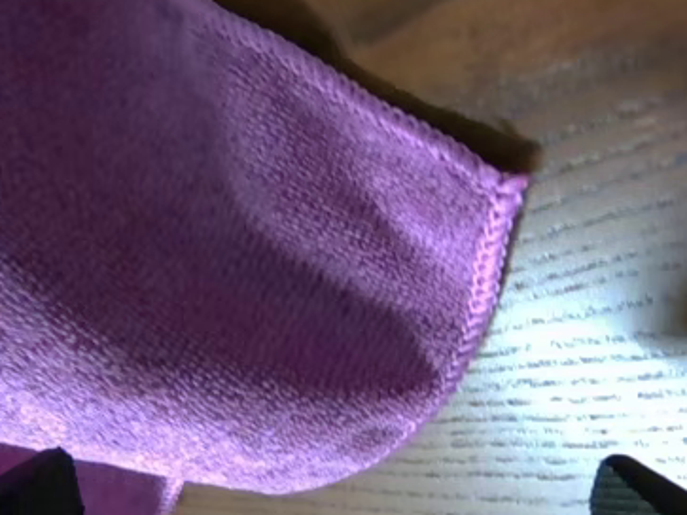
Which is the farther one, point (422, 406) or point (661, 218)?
point (422, 406)

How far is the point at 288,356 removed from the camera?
0.115 meters

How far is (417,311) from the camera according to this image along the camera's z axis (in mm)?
121

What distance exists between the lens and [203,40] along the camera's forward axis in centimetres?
12.0

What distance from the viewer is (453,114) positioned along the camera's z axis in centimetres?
11.1

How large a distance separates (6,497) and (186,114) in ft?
0.250

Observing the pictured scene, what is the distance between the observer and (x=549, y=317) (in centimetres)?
11.6

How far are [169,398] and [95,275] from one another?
25 millimetres

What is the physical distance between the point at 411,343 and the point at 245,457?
39 mm

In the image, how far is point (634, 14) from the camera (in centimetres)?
9.1

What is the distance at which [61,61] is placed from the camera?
4.60 inches

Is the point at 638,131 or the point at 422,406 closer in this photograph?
the point at 638,131

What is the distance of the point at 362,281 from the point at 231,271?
0.025m

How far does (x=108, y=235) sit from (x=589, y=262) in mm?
86

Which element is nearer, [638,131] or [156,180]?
[638,131]

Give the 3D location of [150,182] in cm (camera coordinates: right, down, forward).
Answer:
(-3.7, -1.4, 11.9)

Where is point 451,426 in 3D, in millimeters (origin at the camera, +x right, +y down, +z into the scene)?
(24, 39, 139)

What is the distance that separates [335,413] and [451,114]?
0.194 ft

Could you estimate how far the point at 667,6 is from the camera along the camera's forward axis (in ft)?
0.291

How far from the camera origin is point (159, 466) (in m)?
0.122

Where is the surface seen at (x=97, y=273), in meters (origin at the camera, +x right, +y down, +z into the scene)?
(-0.043, 0.003, 0.106)
